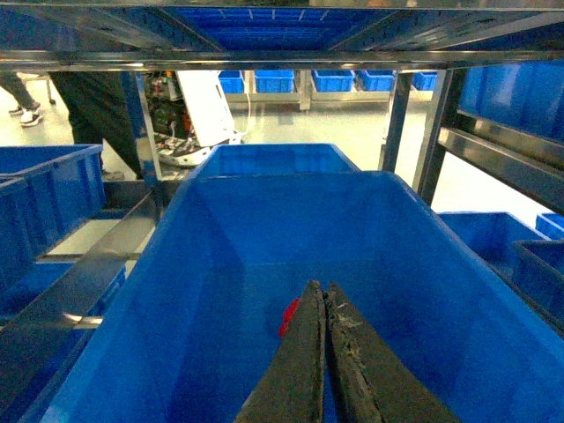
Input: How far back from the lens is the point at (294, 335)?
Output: 78 millimeters, roughly.
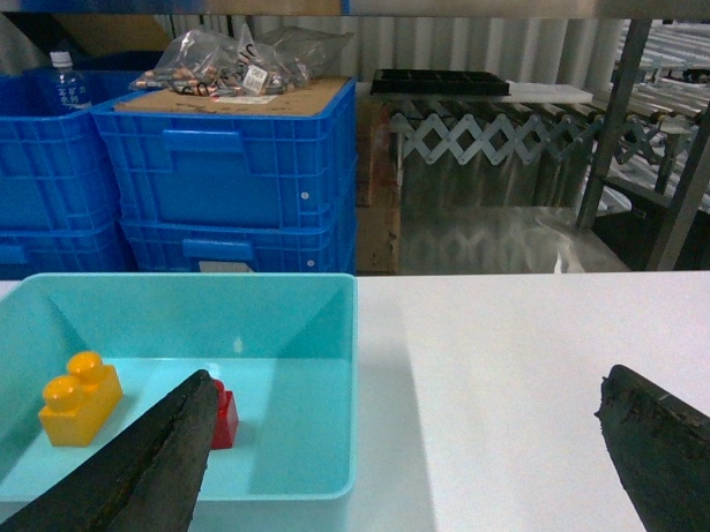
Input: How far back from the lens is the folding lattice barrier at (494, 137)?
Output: 1548 millimeters, roughly.
